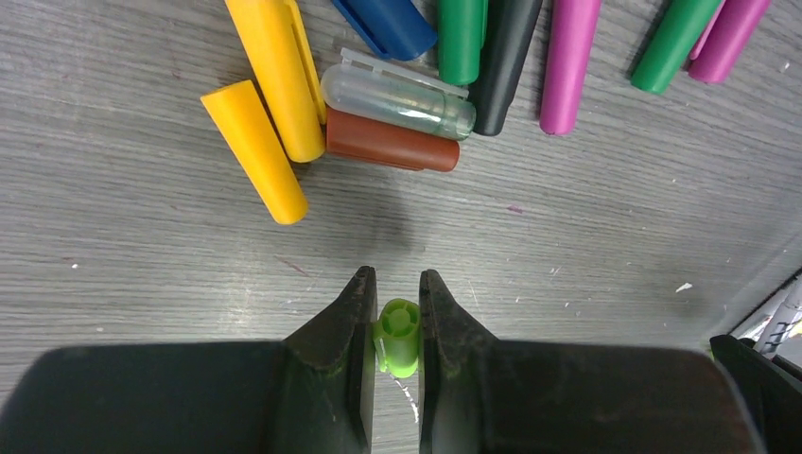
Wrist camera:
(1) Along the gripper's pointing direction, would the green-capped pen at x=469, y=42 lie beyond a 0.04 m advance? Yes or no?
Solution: No
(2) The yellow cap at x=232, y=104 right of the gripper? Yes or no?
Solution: No
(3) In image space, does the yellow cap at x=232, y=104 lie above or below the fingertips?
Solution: In the frame, the yellow cap at x=232, y=104 is above the fingertips.
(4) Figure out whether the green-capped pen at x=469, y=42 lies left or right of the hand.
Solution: My answer: right.
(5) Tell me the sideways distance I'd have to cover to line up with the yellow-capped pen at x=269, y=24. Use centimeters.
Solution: 2.6 cm left or so.
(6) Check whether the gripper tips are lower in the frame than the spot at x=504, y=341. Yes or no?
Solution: No.
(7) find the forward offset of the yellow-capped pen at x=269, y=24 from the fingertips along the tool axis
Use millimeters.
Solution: 7 mm along the approach axis.
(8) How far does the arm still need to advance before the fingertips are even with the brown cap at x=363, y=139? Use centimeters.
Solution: Roughly 0.8 cm ahead of the tips.
